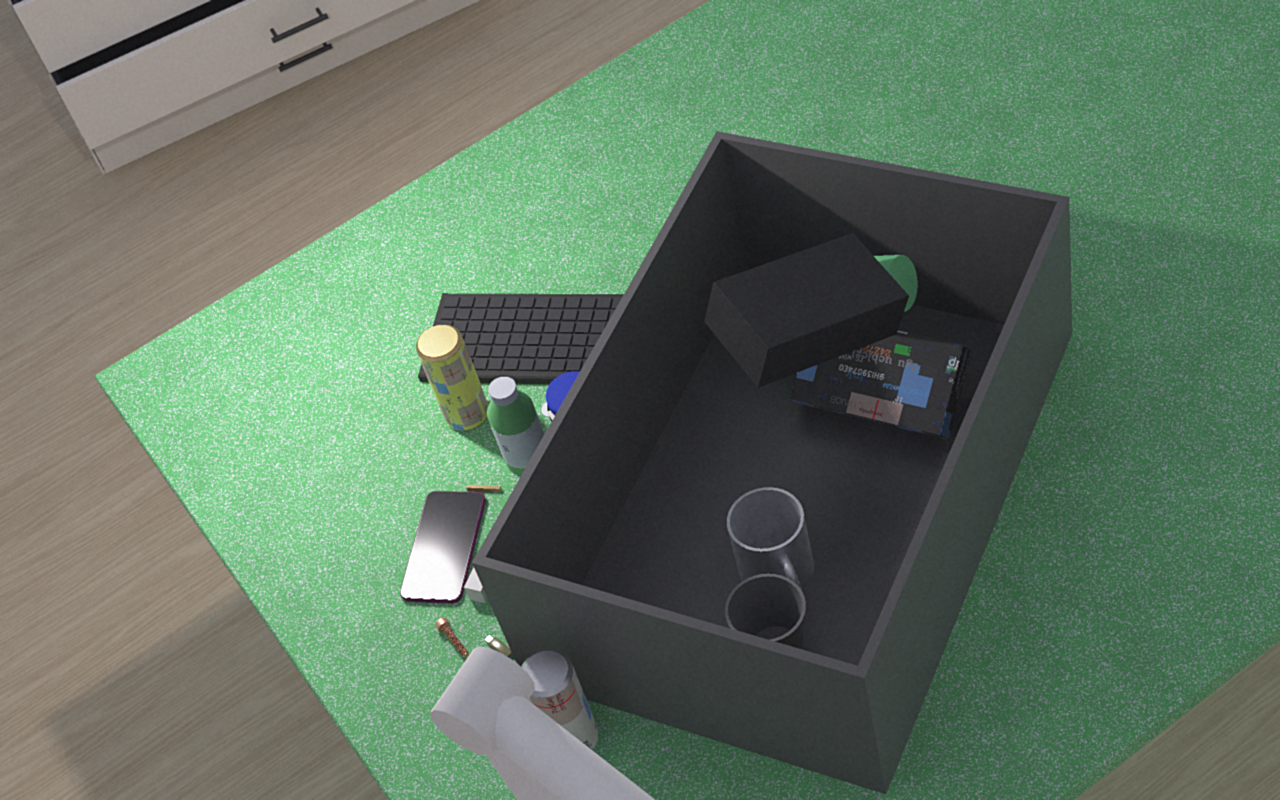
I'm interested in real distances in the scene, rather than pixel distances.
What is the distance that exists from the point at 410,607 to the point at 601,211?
0.59 metres

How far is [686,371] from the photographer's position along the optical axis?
2.26 meters

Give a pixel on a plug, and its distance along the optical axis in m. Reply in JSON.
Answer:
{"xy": [498, 646], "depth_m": 2.095}

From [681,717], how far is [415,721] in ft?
0.94

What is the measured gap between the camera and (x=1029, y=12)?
100.75 inches

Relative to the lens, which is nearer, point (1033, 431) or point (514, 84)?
point (1033, 431)

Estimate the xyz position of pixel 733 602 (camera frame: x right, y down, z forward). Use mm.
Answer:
(94, 203, 1996)

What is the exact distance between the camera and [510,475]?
2243 mm

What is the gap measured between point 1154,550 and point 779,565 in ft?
1.26

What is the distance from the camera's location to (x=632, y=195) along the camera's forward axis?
2484 mm

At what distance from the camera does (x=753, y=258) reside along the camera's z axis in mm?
2346

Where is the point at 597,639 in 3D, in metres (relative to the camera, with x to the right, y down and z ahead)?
(-0.041, 0.231, 1.918)

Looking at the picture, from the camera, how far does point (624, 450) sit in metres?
2.15

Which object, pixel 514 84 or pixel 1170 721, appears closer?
pixel 1170 721

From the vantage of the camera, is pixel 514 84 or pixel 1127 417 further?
pixel 514 84

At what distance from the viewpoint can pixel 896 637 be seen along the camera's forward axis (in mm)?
1817

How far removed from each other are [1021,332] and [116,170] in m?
2.40

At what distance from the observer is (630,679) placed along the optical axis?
6.425 ft
